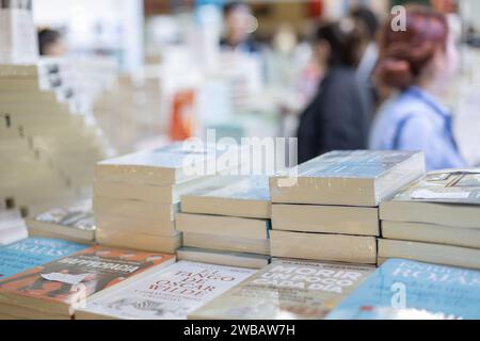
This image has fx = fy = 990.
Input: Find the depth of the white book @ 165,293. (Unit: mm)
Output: approx. 1079 millimetres
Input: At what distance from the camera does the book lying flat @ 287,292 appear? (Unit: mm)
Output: approx. 1026 millimetres
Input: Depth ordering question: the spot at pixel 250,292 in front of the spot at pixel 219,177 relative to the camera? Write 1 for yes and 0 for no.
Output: 1
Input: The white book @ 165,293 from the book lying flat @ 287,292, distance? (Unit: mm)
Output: approx. 141 millimetres
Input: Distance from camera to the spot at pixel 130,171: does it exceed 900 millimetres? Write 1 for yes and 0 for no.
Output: 1
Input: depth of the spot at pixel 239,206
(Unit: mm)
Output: approx. 1156 millimetres
